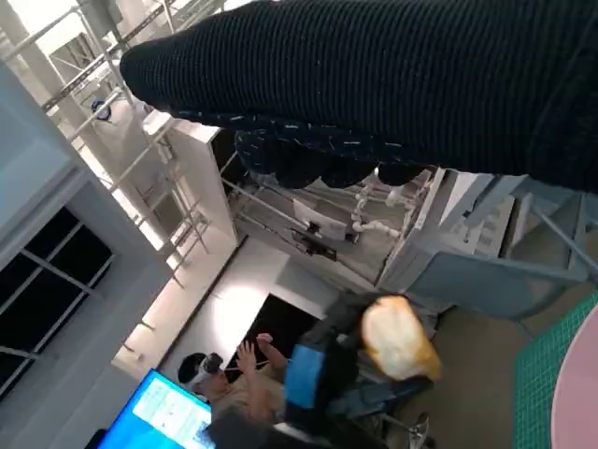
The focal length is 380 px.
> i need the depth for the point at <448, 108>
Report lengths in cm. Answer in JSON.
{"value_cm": 7.2}
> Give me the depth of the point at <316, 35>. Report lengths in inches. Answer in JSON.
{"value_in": 3.0}
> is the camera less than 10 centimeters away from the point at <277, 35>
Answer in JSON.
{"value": true}
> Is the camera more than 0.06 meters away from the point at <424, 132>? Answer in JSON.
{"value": true}
